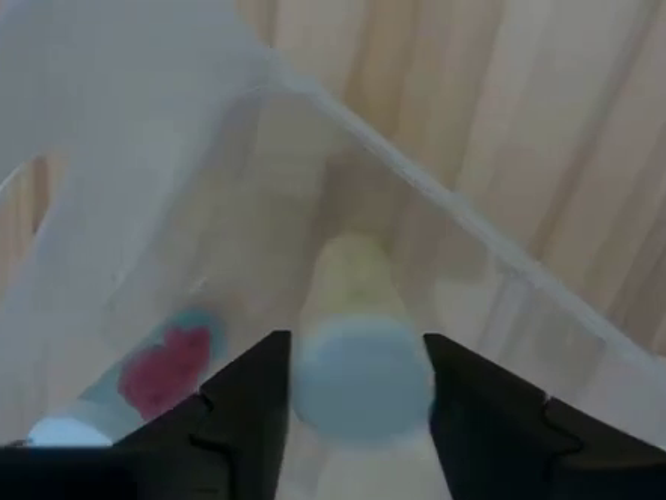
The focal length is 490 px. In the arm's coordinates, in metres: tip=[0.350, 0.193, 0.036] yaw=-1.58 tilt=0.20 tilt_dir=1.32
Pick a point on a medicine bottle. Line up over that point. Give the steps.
Medicine bottle: at (356, 324)
Going straight down, the gripper lands at: (366, 360)
Offset right in the image ≈ 0.000 m
Offset up in the image ≈ 0.016 m
Image right, in the arm's axes = (cos(yaw), sin(yaw)) = (cos(-1.58), sin(-1.58)) = (-0.009, -1.000)
Image up, in the arm's axes = (-sin(yaw), cos(yaw)) = (1.000, -0.009)
Move = offset right × image right + offset up × image up = 0.000 × (-0.009, -1.000) + 0.016 × (1.000, -0.009) = (0.016, 0.000) m
Target = tip + move = (0.350, 0.193) + (0.016, 0.000) = (0.366, 0.193) m
Distance to move = √(0.016² + 0.000²) = 0.016 m
Lined up before moving (within 0.02 m)? 0.016 < 0.02, so yes
